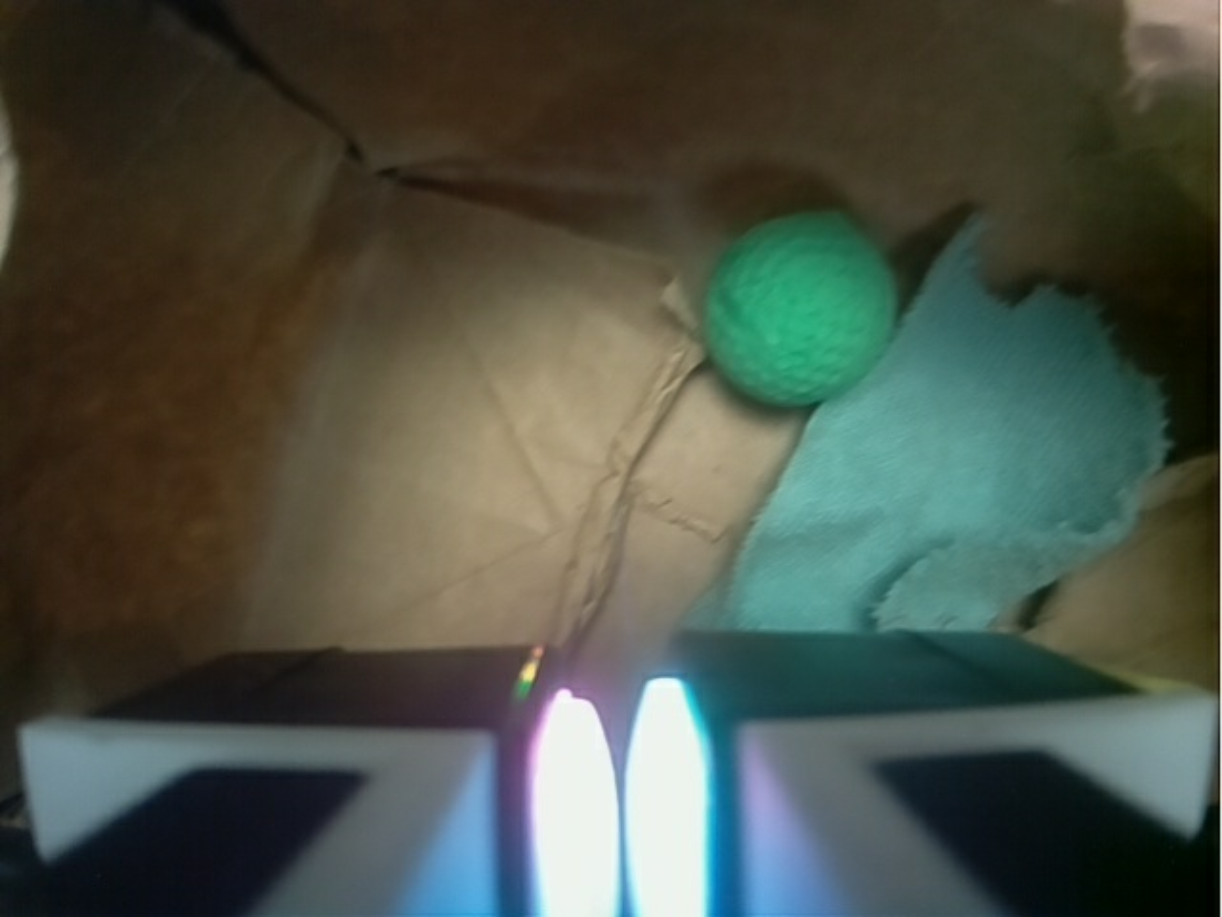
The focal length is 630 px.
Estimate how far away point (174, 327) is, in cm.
14.5
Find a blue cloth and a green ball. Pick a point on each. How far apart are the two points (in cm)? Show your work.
Blue cloth: at (974, 488), depth: about 14.0 cm
Green ball: at (800, 308), depth: about 12.0 cm
Difference across the image: about 5.9 cm
Depth difference = 14.0 - 12.0 = 2.0 cm
Straight-line distance = sqrt(difference across the image^2 + depth difference^2) = sqrt(5.9^2 + 2.0^2) = 6.2 cm
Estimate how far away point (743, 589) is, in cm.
14.8
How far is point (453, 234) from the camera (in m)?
0.173
